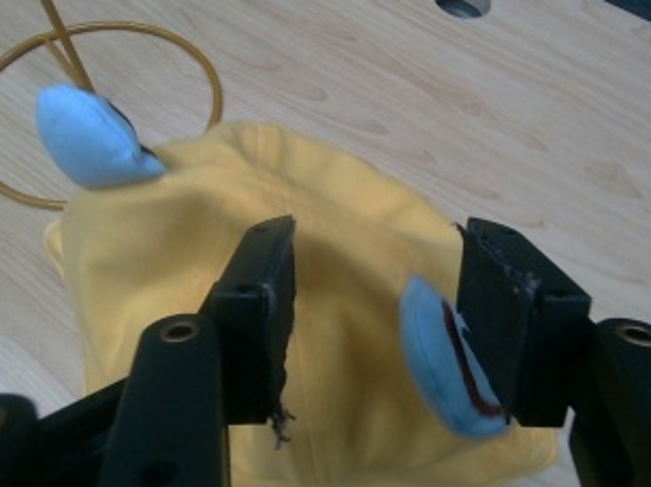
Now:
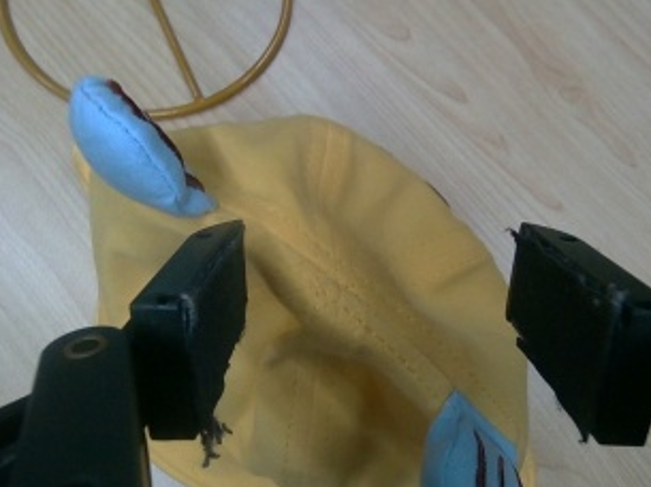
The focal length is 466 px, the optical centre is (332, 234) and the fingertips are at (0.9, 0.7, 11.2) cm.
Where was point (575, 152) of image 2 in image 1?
[492, 150]
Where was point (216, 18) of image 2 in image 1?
[159, 116]
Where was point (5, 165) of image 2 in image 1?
out of view
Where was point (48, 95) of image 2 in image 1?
[17, 206]
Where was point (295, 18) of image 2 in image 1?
[226, 101]
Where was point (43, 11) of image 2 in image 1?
[7, 142]
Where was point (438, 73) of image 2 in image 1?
[357, 117]
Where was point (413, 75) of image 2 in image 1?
[336, 123]
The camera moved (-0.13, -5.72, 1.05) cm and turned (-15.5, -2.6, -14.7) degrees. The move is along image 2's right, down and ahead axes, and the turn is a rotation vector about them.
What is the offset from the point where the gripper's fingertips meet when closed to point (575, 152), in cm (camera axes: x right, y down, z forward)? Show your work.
Same point in image 1: (492, 150)
Lens distortion: small
Corrected for the turn = (492, 150) rotated by (15.5, 2.6, 14.7) degrees = (565, 61)
Parallax in y = 61 - 152 = -91 px
Pixels from centre = 61 - 234 = -173 px
Depth = (focal length * move down - pixels from centre * move ahead) / parallax = (466 * (-5.72) - (-173) * 1.05) / (-91) = (-2665.52 - (-181.65)) / (-91) = -2483.87 / (-91) = 27.3 cm
Right of the camera = (x - centre x) * depth / focal length = (575 - 332) * 27.3 / 466 = 14.2 cm
Down from the camera = (y - centre y) * depth / focal length = (152 - 234) * 27.3 / 466 = -4.8 cm
From the fingertips = (right, down, depth) - fingertips = (14.2, -4.8, 27.3) - (0.9, 0.7, 11.2) = (13.3, -5.5, 16.1) cm
Between the fingers? no
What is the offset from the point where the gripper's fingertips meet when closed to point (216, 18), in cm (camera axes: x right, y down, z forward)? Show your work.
Same point in image 1: (159, 116)
Lens distortion: small
Corrected for the turn = (159, 116) rotated by (15.5, 2.6, 14.7) degrees = (219, -72)
Parallax in y = -72 - 18 = -90 px
Pixels from centre = -72 - 234 = -306 px
Depth = (focal length * move down - pixels from centre * move ahead) / parallax = (466 * (-5.72) - (-306) * 1.05) / (-90) = (-2665.52 - (-321.3)) / (-90) = -2344.22 / (-90) = 26.0 cm
Right of the camera = (x - centre x) * depth / focal length = (216 - 332) * 26.0 / 466 = -6.5 cm
Down from the camera = (y - centre y) * depth / focal length = (18 - 234) * 26.0 / 466 = -12.1 cm
From the fingertips = (right, down, depth) - fingertips = (-6.5, -12.1, 26.0) - (0.9, 0.7, 11.2) = (-7.4, -12.8, 14.8) cm
Between the fingers? no
